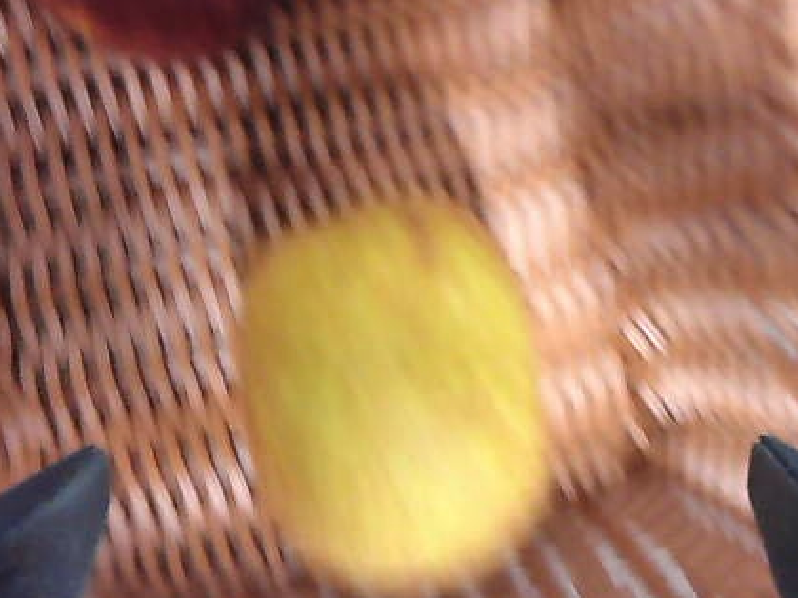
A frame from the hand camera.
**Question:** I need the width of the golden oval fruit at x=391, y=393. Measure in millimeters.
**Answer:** Approx. 53 millimeters.

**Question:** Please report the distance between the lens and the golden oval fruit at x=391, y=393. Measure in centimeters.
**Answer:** Approx. 14.4 centimeters.

